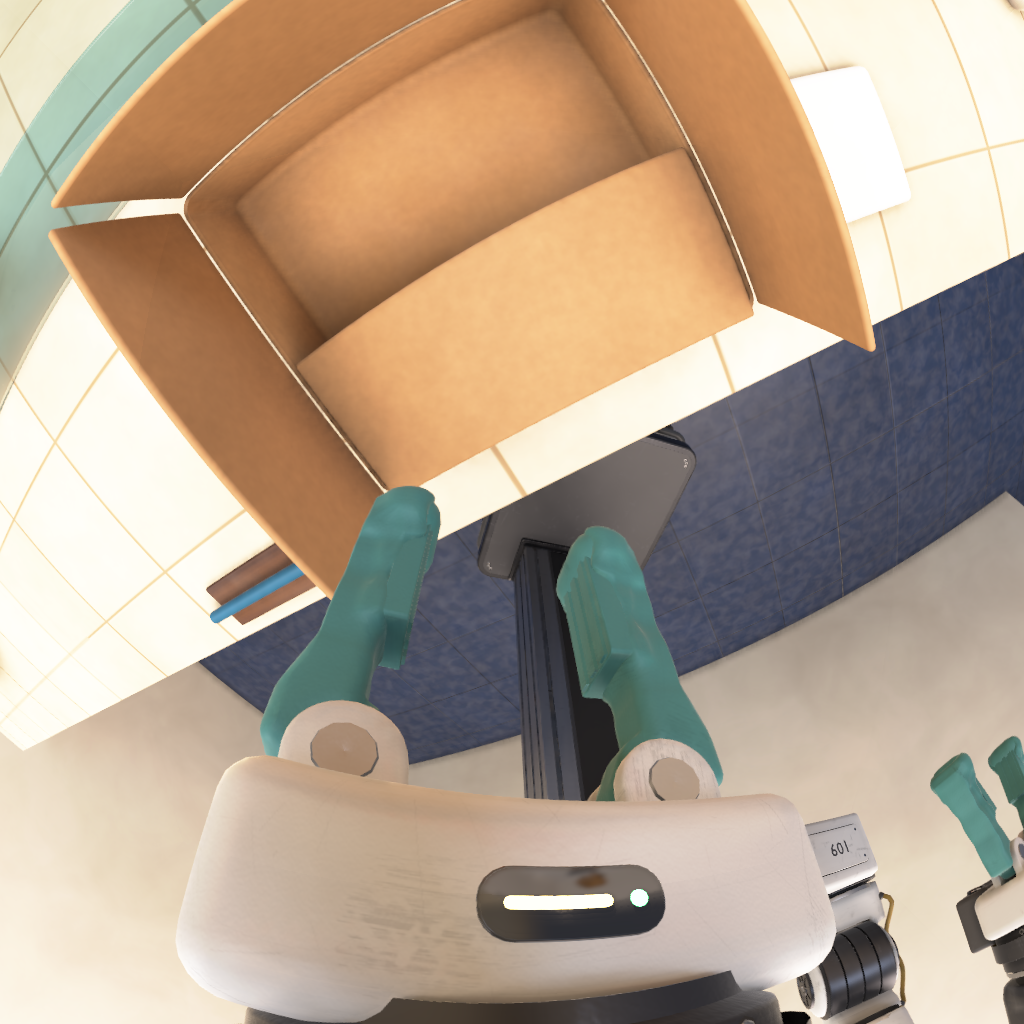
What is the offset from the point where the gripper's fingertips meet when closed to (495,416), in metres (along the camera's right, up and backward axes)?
(-0.005, 0.055, -0.112)

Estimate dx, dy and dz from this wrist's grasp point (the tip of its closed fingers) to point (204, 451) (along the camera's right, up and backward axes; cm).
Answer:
(-10.5, 3.0, -2.4)

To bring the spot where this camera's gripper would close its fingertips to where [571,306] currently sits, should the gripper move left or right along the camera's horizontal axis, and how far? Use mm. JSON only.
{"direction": "right", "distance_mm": 30}

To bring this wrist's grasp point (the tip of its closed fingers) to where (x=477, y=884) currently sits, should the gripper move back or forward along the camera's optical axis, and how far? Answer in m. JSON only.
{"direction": "back", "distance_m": 0.087}

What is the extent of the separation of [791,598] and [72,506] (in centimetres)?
196.9

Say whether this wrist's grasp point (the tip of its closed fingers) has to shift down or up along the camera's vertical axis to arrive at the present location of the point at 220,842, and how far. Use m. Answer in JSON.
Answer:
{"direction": "down", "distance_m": 0.021}

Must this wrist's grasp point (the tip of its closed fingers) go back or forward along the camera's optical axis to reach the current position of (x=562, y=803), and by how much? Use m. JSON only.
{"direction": "back", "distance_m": 0.076}

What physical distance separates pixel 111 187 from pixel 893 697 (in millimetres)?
1976

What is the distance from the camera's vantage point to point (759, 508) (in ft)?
4.515

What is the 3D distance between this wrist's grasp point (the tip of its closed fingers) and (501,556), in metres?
1.010

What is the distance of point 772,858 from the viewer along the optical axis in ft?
0.137

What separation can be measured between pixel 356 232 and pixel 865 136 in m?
0.323

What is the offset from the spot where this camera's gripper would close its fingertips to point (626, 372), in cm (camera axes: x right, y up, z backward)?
(5.8, 7.6, -10.1)

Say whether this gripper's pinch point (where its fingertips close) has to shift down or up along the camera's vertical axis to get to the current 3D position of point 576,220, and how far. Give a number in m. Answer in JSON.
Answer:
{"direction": "up", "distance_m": 0.135}

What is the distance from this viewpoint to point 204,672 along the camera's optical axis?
1.727m

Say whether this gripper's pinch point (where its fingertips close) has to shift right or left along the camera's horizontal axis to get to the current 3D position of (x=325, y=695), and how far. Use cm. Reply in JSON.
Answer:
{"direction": "left", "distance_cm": 2.5}

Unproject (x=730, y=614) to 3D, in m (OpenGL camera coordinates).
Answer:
(0.796, -0.373, -1.627)

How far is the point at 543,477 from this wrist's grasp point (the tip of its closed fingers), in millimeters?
209

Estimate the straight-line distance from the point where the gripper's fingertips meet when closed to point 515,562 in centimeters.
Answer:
101.3

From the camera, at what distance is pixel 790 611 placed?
164.4 centimetres
